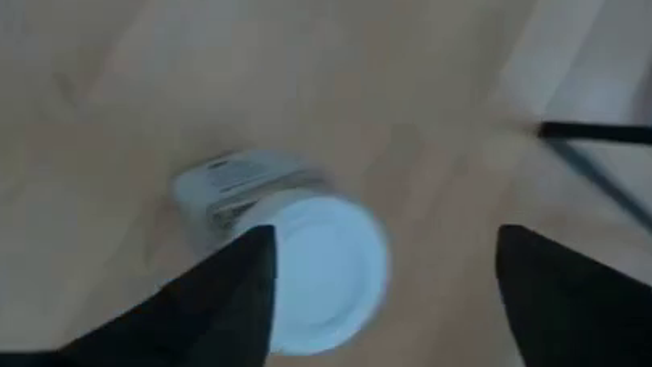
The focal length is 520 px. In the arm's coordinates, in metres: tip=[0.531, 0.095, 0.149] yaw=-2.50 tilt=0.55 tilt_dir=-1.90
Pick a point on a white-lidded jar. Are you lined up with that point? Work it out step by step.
White-lidded jar: at (301, 268)
Where the gripper would land: (325, 221)
Gap right in the image ~ -0.006 m
Gap up in the image ~ -0.012 m
Image right, in the arm's axes = (cos(yaw), sin(yaw)) = (cos(-2.50), sin(-2.50)) = (-0.801, -0.598)
Image up, in the arm's axes = (-sin(yaw), cos(yaw)) = (0.598, -0.801)
Move = gap right * image right + gap up * image up = -0.006 * (-0.801, -0.598) + (-0.012) * (0.598, -0.801) = (-0.002, 0.013) m
New position = tip + move = (0.531, 0.095) + (-0.002, 0.013) = (0.529, 0.108) m
Length of the move = sqrt((-0.002)**2 + 0.013**2) = 0.013 m
Lined up (within 0.02 m)? 0.013 < 0.02, so yes
